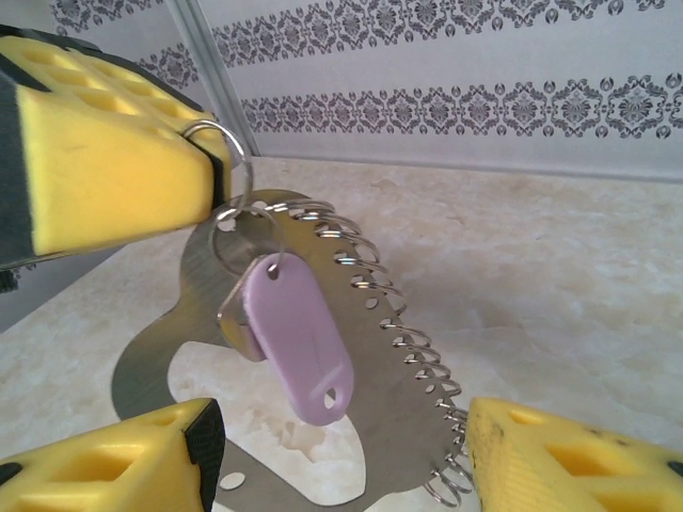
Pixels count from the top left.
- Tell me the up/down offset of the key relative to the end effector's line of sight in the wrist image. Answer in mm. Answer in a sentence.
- Go 4 millimeters up.
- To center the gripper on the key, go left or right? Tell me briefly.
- Left for the key.
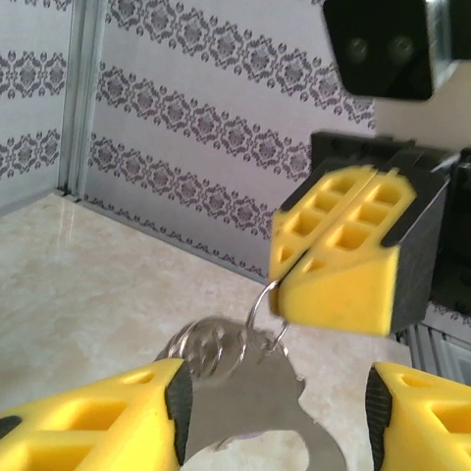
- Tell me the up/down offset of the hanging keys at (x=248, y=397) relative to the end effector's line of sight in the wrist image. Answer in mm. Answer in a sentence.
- Go 23 millimeters down.
